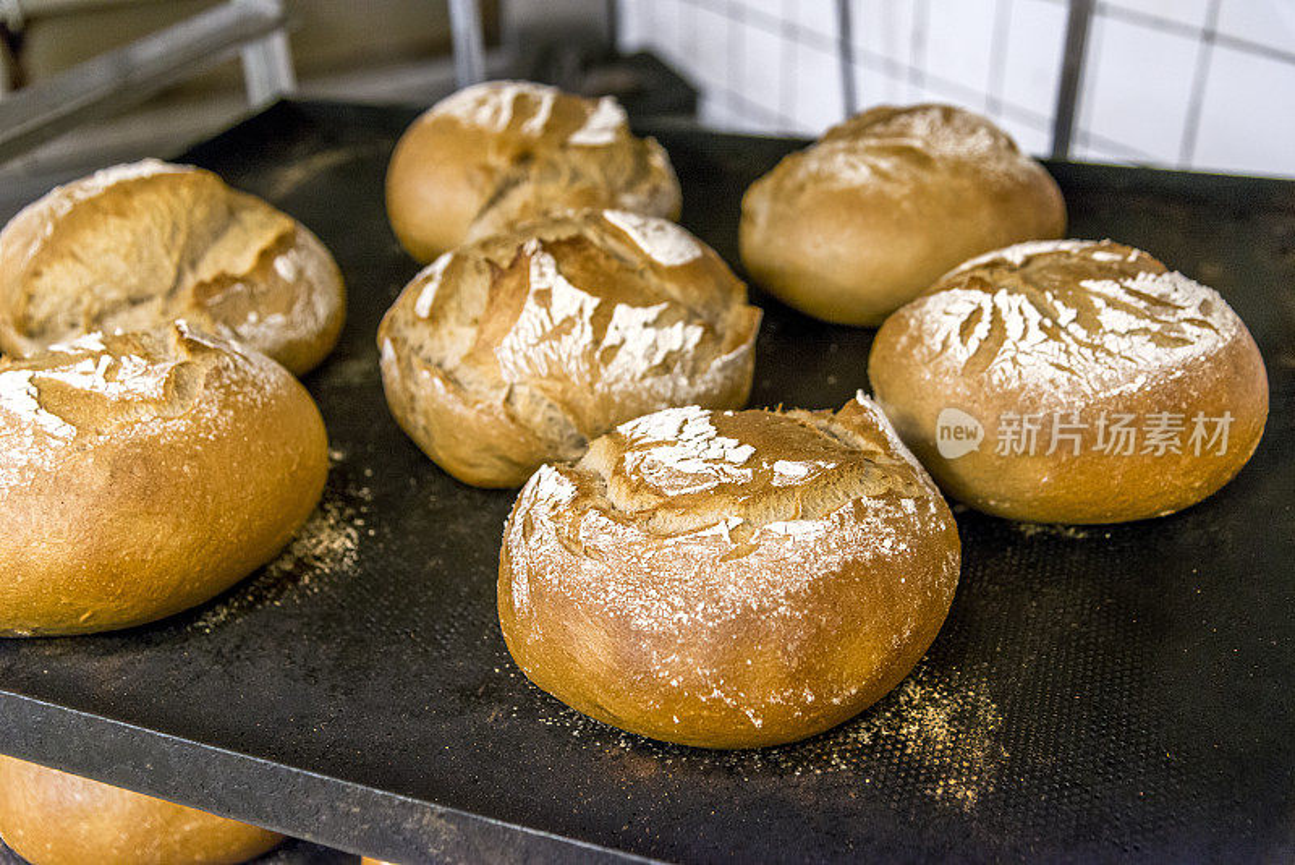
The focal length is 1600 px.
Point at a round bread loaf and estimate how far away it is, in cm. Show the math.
Position in the image: (729, 574)
Edges: (499, 603), (955, 545)
Apparent size = sqrt((955 - 499)**2 + (603 - 545)**2) = 460 px
True size ~ 19.5 cm
Distance from the camera = focal length * true size / apparent size = 1600 * 19.5 / 460 = 67.8 cm
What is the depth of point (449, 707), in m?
0.71
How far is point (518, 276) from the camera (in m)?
0.84
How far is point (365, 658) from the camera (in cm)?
73.8
